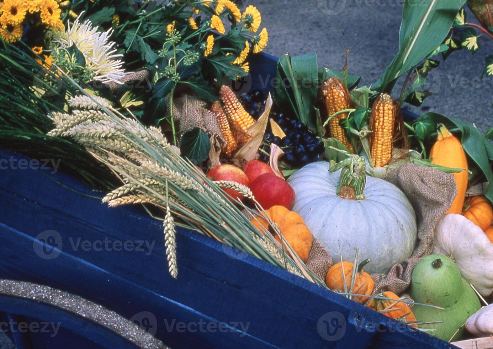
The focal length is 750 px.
[INFO] nearest to cam (the green gourd at [441, 295]|the corn cob at [336, 105]): The green gourd.
[INFO] the dry straw at [168, 183] observed depth: 97.5 centimeters.
[INFO] distance from the corn cob at [336, 105] to the white squash at [355, 214]: 26.0 centimeters.
